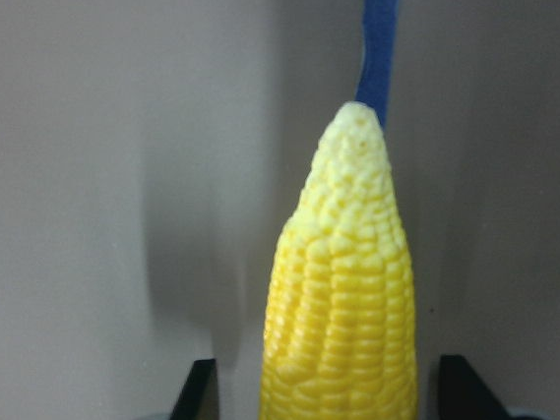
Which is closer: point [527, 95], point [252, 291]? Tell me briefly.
point [527, 95]
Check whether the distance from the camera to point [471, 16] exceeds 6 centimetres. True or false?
True
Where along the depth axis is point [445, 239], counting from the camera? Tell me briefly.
Around 15.2 centimetres.
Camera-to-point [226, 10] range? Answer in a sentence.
Its depth is about 14.3 centimetres.
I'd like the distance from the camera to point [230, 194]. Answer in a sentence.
The camera is 15.6 centimetres from point [230, 194].
